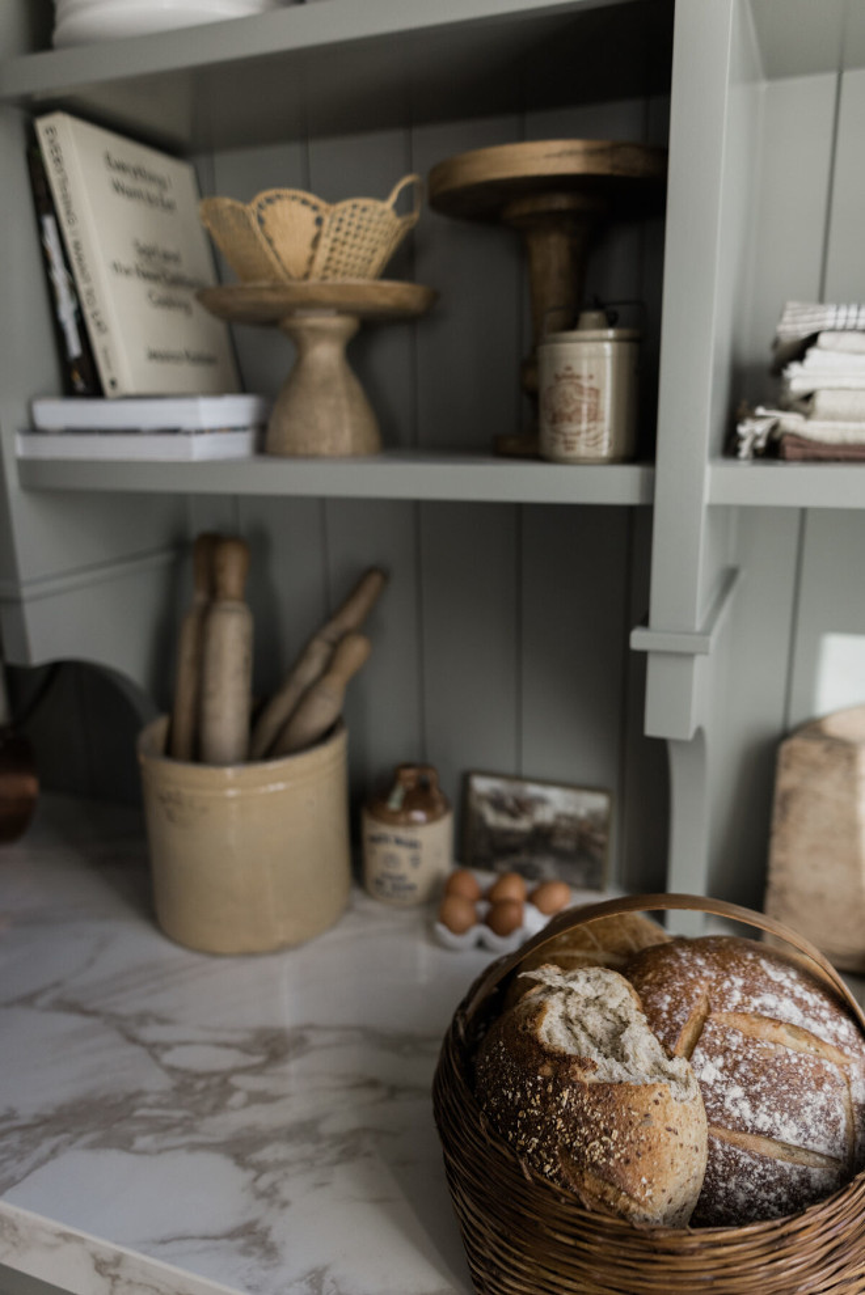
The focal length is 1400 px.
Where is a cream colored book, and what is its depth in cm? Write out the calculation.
Position in the image: (138, 259)
Edge pixels: (67, 113), (188, 393)
Apparent size = sqrt((188 - 67)**2 + (393 - 113)**2) = 305 px
Physical size ~ 29.0 cm
Depth = focal length * physical size / apparent size = 1400 * 29.0 / 305 = 133.1 cm
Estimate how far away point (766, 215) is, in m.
1.230
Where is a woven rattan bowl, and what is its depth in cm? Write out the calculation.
Position in the image: (308, 233)
Edge pixels: (211, 236), (416, 223)
Apparent size = sqrt((416 - 211)**2 + (236 - 223)**2) = 205 px
Physical size ~ 17.5 cm
Depth = focal length * physical size / apparent size = 1400 * 17.5 / 205 = 119.5 cm
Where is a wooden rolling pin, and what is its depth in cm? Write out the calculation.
Position in the image: (192, 652)
Edge pixels: (178, 757), (207, 532)
Apparent size = sqrt((207 - 178)**2 + (757 - 532)**2) = 227 px
Physical size ~ 22.7 cm
Depth = focal length * physical size / apparent size = 1400 * 22.7 / 227 = 140.0 cm
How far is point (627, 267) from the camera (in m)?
1.278
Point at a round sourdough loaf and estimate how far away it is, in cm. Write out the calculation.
Position in the image: (595, 1097)
Edge pixels: (522, 998), (687, 1221)
Apparent size = sqrt((687 - 522)**2 + (1221 - 998)**2) = 277 px
Physical size ~ 18.2 cm
Depth = focal length * physical size / apparent size = 1400 * 18.2 / 277 = 92.0 cm
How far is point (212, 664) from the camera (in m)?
1.355
